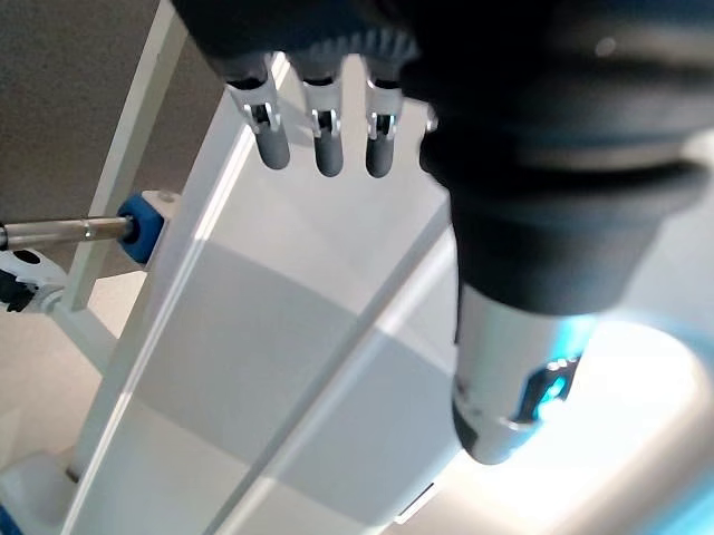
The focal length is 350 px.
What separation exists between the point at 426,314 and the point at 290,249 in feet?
0.30

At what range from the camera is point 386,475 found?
19.6cm

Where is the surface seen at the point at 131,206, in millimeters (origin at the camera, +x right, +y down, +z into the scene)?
(-201, -68, 302)

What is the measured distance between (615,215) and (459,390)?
0.06 meters

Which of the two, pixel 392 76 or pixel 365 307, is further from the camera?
pixel 365 307

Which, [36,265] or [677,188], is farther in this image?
[36,265]

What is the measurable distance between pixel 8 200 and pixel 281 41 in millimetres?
622

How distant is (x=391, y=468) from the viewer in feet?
0.64

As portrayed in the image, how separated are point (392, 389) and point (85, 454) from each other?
1.224 feet

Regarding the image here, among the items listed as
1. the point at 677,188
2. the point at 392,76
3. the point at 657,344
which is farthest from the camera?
the point at 657,344

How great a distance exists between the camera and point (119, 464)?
29.0 centimetres

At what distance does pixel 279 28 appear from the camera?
0.221ft

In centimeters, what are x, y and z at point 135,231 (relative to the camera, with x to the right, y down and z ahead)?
(-19.7, -4.7, 30.2)

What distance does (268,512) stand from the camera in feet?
0.76

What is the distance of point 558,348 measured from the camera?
0.07 meters

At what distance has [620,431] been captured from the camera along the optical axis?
0.18 metres

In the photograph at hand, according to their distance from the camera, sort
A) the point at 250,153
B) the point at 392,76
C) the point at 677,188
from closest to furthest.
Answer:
1. the point at 677,188
2. the point at 392,76
3. the point at 250,153

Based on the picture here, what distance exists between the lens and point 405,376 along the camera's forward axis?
18.8 centimetres

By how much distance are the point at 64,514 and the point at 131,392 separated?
0.20 metres

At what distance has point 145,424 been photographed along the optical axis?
27.3 cm

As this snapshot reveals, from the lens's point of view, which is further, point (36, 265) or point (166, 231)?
point (36, 265)

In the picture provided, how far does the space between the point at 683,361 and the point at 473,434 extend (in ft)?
0.44

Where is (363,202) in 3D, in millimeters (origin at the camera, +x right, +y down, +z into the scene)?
(0, -46, 191)
